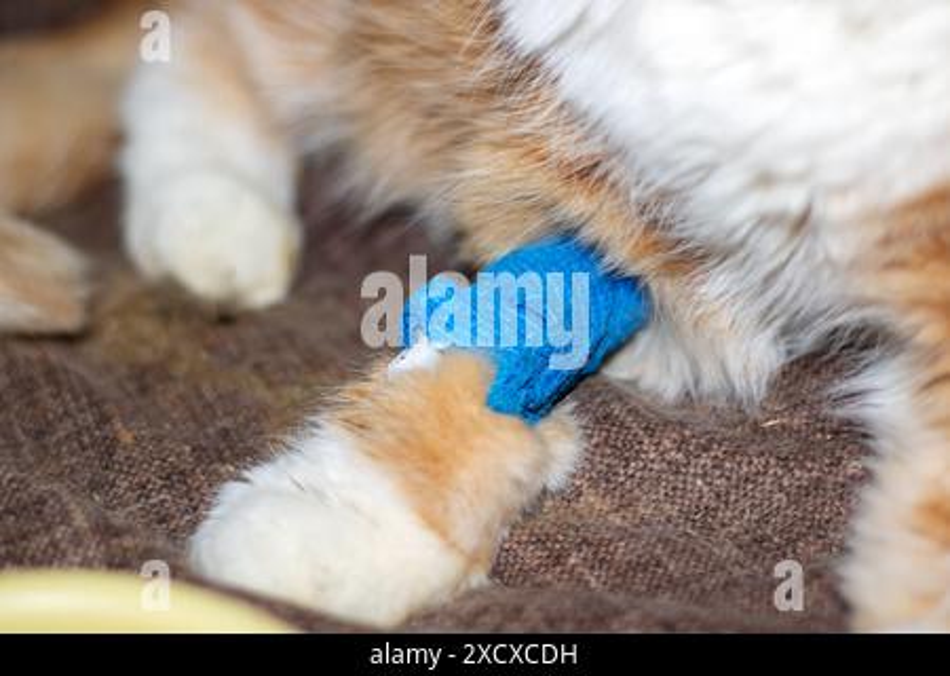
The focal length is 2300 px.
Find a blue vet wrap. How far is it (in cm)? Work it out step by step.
Pixel: (533, 322)
Endpoints: (404, 332), (649, 311)
Size in the image = √((649 - 404)² + (332 - 311)²) = 246 px
Actual size ≈ 4.6 cm
Depth = focal length · actual size / size in the image = 2300 · 4.6 / 246 = 43.0 cm
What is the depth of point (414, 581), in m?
0.397
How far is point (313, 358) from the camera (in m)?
0.475
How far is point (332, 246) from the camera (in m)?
0.540
